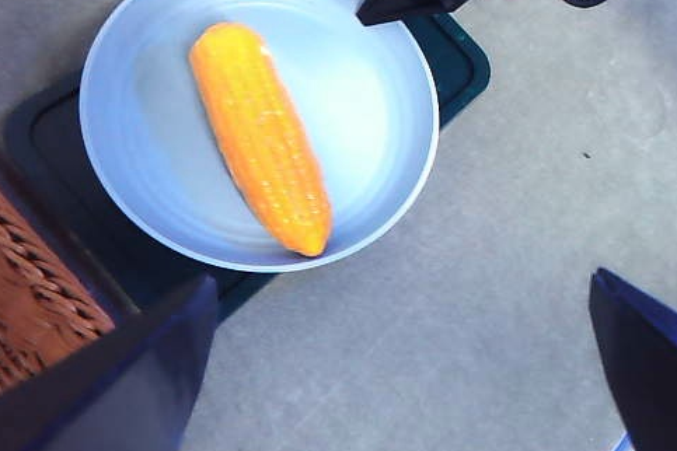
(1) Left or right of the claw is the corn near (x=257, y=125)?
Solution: Looks like left.
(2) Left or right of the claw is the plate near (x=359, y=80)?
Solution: Looks like left.
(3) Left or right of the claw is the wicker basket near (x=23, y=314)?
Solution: Looks like left.
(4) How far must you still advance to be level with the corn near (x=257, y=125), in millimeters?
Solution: Still 231 mm.
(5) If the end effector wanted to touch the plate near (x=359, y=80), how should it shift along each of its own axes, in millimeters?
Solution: The hand-frame displacement from the fingertips to the plate near (x=359, y=80) is 31 mm left, 41 mm down and 299 mm forward.
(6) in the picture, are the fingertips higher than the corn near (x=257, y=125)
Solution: No.
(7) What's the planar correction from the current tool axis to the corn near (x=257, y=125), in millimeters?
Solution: The sideways and vertical offset from the gripper's axis to the corn near (x=257, y=125) is 84 mm left and 48 mm down.
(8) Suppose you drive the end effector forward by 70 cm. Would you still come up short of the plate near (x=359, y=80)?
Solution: No
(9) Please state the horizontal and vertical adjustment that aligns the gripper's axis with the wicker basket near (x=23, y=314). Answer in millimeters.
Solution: Move the gripper 179 mm left and 111 mm down.
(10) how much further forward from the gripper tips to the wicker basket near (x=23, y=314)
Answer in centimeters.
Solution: 14.5 cm forward.
